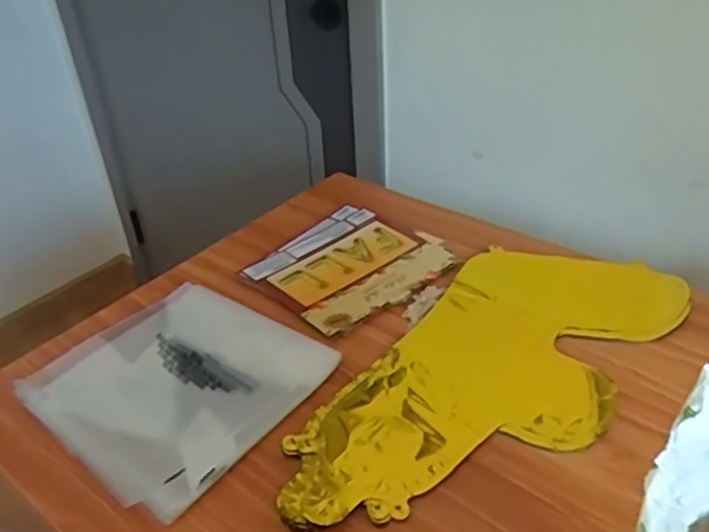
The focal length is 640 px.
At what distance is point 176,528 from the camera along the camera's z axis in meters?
0.46

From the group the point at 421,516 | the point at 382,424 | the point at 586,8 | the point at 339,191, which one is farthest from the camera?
the point at 586,8

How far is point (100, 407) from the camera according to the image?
21.92 inches

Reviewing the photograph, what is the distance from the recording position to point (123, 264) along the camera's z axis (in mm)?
1863

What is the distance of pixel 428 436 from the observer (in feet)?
1.69

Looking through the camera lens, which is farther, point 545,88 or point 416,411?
point 545,88

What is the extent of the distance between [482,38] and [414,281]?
542 mm

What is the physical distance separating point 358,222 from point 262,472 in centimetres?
36.5

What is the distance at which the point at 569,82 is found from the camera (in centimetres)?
108.6

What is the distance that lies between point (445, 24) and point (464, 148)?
0.22m

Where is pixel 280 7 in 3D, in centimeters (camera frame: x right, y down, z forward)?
(-12.4, -43.3, 106.5)

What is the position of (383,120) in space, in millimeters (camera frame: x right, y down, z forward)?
(48, -235, 1026)

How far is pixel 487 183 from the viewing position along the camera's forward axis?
1.19 metres

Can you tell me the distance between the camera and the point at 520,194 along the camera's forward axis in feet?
3.98

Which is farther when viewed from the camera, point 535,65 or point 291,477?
point 535,65

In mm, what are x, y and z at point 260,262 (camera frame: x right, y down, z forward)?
(-107, -4, 723)

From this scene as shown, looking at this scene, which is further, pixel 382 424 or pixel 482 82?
pixel 482 82

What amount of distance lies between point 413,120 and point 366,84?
100 mm

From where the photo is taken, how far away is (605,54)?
1.07 metres

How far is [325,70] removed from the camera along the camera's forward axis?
3.523 feet

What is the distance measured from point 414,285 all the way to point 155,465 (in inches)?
12.31

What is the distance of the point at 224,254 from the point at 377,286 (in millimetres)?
198

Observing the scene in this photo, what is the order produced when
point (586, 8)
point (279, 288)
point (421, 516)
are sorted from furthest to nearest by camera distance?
point (586, 8) > point (279, 288) > point (421, 516)
